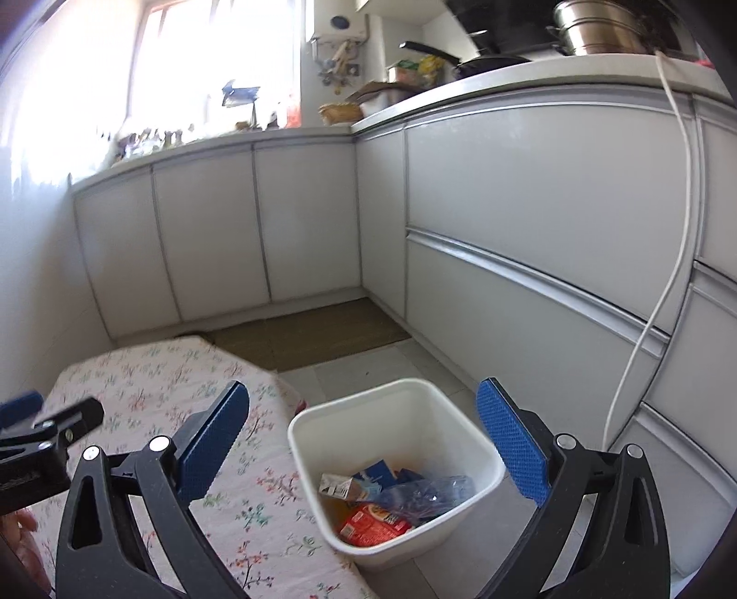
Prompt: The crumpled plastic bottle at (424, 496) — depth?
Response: 33.3 cm

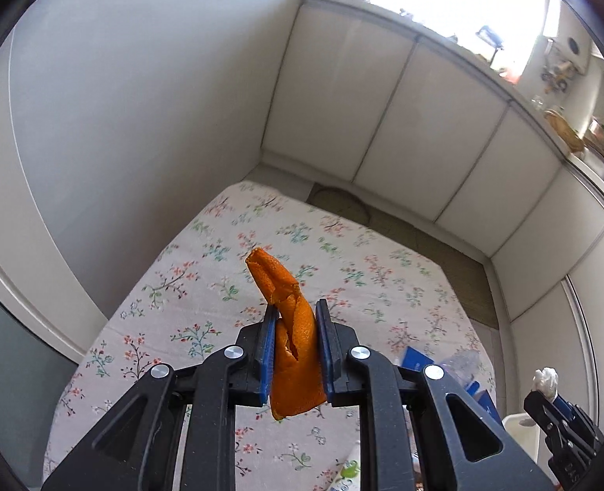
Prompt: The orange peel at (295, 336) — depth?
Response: 9.8 cm

